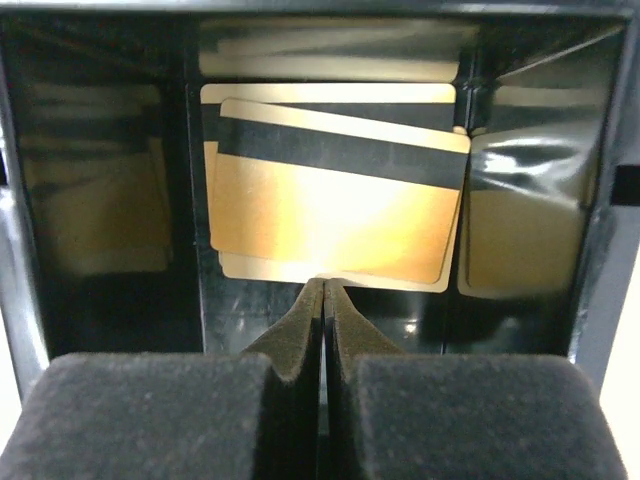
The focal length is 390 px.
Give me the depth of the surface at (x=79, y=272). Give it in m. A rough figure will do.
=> 0.09
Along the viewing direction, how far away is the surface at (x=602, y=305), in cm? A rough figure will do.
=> 8
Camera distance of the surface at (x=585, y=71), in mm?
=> 72
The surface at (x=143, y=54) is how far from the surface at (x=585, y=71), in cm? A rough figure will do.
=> 10
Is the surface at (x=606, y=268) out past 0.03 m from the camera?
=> Yep.
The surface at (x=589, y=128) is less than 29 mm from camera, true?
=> Nope.
